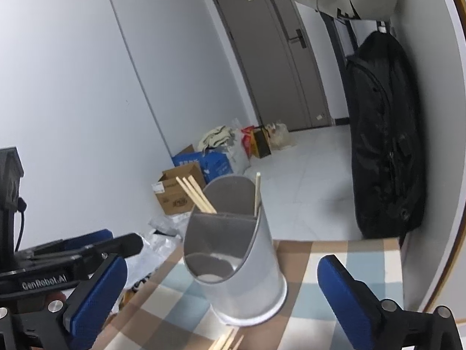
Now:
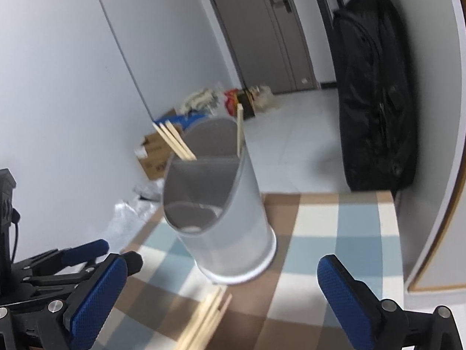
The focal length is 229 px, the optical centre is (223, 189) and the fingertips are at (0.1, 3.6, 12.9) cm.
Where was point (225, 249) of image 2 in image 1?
[240, 296]
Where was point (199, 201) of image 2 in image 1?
[218, 252]
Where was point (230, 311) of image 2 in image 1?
out of view
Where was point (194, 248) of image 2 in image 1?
[211, 294]
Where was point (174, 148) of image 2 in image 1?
[195, 201]
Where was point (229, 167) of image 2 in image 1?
[246, 224]
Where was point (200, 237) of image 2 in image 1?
[217, 286]
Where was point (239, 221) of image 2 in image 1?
[254, 271]
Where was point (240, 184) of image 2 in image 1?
[256, 239]
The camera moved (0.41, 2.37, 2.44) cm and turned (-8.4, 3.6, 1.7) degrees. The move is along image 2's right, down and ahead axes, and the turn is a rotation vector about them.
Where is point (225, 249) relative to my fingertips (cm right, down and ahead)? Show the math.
In image 1: (240, 296)
Lens distortion: small
Without the rotation = (240, 296) rotated by (8.4, -3.6, -1.7) degrees = (228, 257)
Shift in y = 257 − 249 = 8 px, too small to triangulate
Depth by eye ≈ 23.3 cm
Right of the camera ≈ 0.2 cm
Down from the camera ≈ 6.3 cm
Offset = (right, down, depth) − fingertips = (0.2, 6.3, 23.3) − (0.1, 3.6, 12.9) = (0.1, 2.7, 10.4) cm
Would closing now pinch that exact spot? no
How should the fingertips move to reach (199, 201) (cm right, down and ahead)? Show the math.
In image 1: (218, 252)
Lens distortion: small
Without the rotation = (218, 252) rotated by (8.4, -3.6, -1.7) degrees = (205, 218)
Shift in y = 218 − 201 = 17 px
Pixels from centre = 218 − 189 = 29 px
Depth = (focal length × move down − pixels from centre × move ahead) / shift = (229 × 2.37 − 29 × 2.44) / 17 = (542.73 − 70.76) / 17 = 471.97 / 17 = 27.8 cm
Right of the camera = (x − centre x) × depth / focal length = (199 − 223) × 27.8 / 229 = -2.9 cm
Down from the camera = (y − centre y) × depth / focal length = (201 − 189) × 27.8 / 229 = 1.5 cm
Offset = (right, down, depth) − fingertips = (-2.9, 1.5, 27.8) − (0.1, 3.6, 12.9) = (-3.0, -2.1, 14.9) cm
Would closing now pinch that exact spot? no
